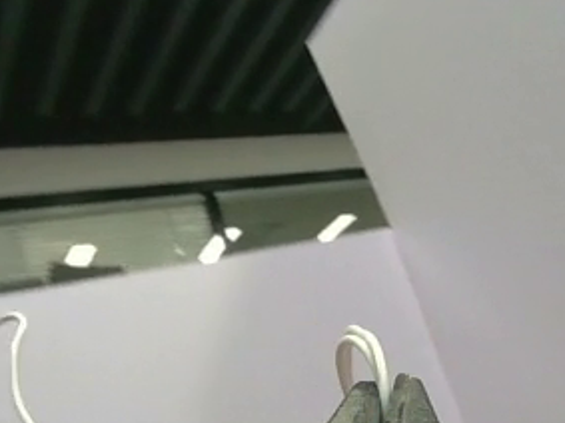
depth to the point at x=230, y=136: 4.355 m.
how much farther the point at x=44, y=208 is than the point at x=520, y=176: 3.075 m.
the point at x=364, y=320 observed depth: 0.896 m.
